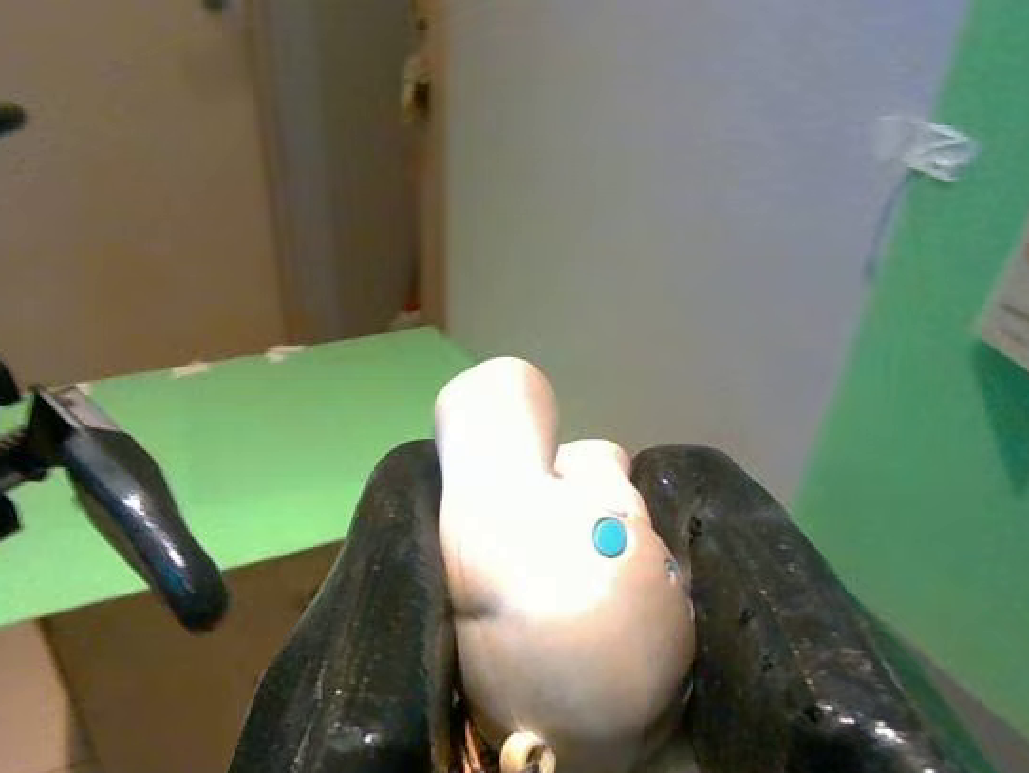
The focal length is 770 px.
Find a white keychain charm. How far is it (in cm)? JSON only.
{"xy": [557, 568], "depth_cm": 7.0}
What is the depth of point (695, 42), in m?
0.557
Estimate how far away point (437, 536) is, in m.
0.077
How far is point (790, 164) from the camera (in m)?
0.493
